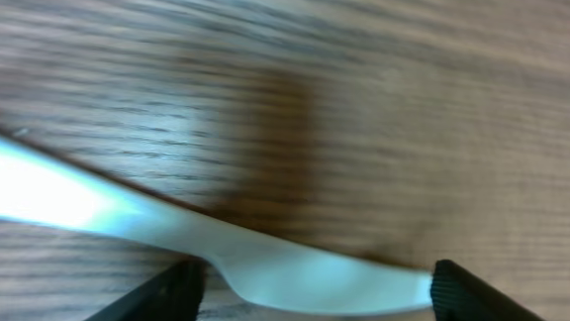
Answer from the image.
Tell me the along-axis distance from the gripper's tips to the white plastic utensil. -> 0.3 inches
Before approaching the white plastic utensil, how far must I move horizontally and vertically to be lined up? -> 0.3 inches left, then 0.3 inches down
